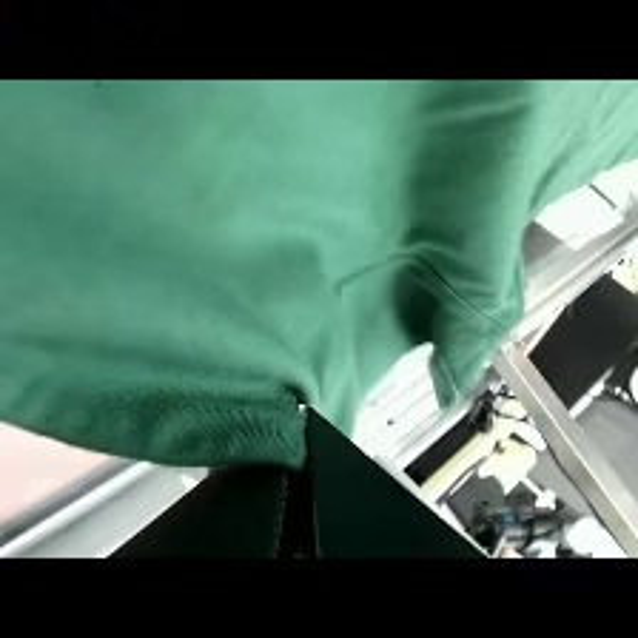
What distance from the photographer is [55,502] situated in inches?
10.87

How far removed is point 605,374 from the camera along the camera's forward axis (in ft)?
2.198

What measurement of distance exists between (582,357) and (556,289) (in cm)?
9.4

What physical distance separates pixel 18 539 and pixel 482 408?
0.581 metres

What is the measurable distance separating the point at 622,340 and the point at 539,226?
210mm

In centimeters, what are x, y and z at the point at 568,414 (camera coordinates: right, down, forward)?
(21.5, 6.7, 54.2)

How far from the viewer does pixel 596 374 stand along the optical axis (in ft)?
2.218

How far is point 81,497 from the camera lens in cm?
28.6

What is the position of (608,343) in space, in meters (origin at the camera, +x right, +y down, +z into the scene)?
(0.300, 0.013, 0.661)

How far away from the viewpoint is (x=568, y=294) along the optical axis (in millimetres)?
641

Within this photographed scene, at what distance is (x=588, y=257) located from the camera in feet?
2.219

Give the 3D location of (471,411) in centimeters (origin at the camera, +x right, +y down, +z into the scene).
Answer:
(19.1, 9.0, 75.1)

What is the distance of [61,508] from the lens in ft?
0.921

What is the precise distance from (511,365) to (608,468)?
0.342 feet

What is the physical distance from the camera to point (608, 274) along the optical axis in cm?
70.1

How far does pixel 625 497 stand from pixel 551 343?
9.07 inches

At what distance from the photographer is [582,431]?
1.754 feet

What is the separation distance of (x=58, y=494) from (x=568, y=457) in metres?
0.384
